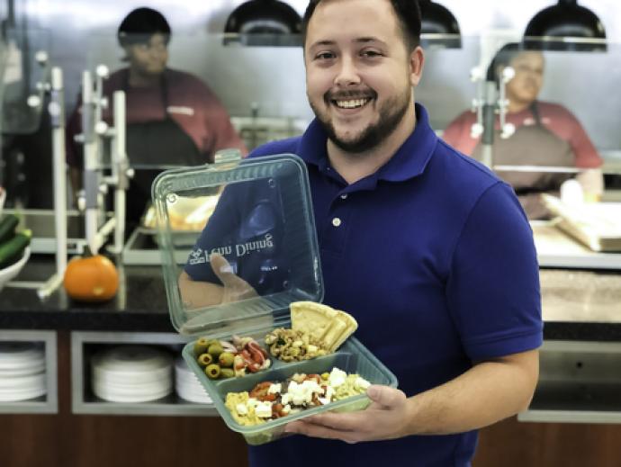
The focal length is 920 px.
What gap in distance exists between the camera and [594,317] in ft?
7.48

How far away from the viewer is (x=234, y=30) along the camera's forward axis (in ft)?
9.27

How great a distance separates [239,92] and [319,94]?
58.8 inches

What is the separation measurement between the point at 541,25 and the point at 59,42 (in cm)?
212

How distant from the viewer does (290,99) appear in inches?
114

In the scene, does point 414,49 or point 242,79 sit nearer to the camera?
point 414,49

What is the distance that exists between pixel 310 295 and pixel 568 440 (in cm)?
116

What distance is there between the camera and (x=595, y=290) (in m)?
2.51

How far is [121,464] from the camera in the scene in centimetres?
237

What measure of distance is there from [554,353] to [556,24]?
1.04 m

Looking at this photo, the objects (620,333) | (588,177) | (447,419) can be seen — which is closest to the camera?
(447,419)

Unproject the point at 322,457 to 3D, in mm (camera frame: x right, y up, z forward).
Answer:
(20, -368, 1504)

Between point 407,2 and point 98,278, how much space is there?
120cm

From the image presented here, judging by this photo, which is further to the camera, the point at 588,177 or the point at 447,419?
the point at 588,177

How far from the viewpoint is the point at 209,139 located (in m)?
2.89

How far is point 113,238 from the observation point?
9.37ft

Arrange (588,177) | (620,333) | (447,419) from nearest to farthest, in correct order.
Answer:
1. (447,419)
2. (620,333)
3. (588,177)

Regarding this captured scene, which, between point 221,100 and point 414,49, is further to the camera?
point 221,100

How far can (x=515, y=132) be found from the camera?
277cm

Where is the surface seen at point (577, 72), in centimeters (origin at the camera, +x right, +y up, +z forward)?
(82, 49, 280)

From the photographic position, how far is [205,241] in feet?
5.00

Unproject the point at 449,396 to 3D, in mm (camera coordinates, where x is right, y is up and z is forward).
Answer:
(205, -240, 1347)

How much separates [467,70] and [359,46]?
4.90ft
